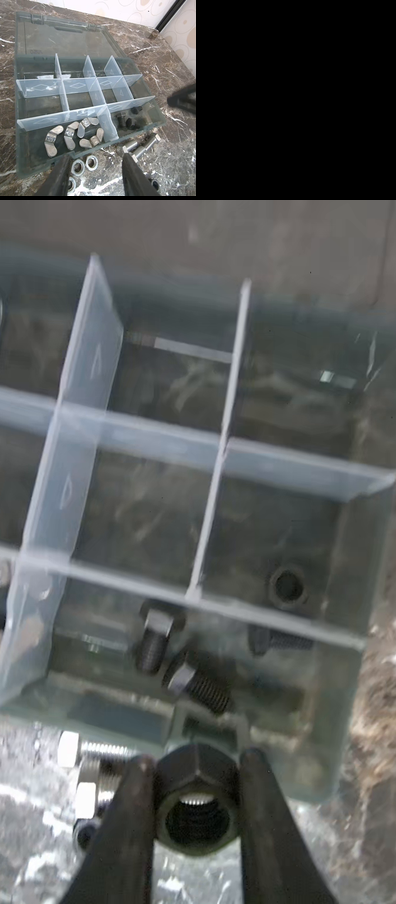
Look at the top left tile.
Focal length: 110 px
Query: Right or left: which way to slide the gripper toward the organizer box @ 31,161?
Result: Left for the organizer box @ 31,161.
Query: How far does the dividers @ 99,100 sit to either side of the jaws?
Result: Around 1.0 centimeters to the right.
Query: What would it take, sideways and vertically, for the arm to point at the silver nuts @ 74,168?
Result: Move 3.7 centimeters to the left and 10.2 centimeters down.
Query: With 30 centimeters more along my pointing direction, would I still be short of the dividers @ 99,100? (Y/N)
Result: N
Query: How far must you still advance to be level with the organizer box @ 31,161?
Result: 5.9 centimeters along the approach axis.
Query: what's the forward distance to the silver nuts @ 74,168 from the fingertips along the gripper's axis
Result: Roughly 6.0 centimeters ahead of the tips.
